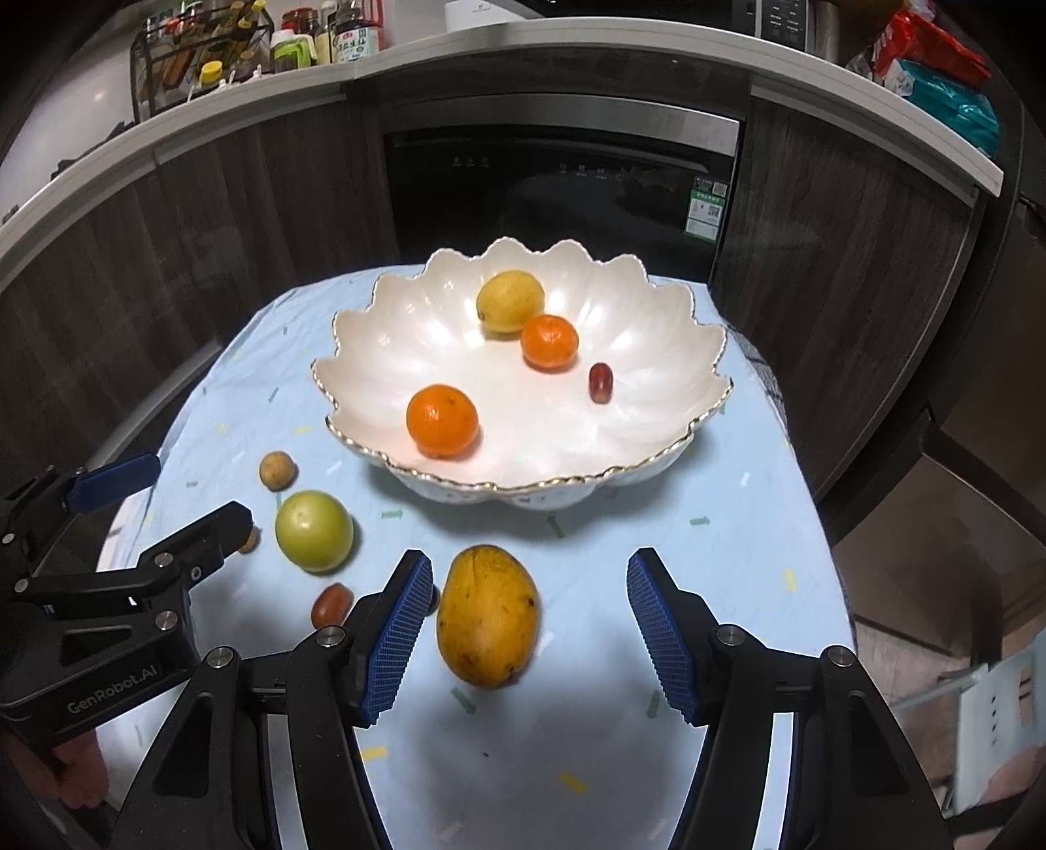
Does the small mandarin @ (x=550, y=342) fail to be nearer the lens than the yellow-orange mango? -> Yes
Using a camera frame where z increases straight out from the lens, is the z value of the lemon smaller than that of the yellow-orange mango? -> No
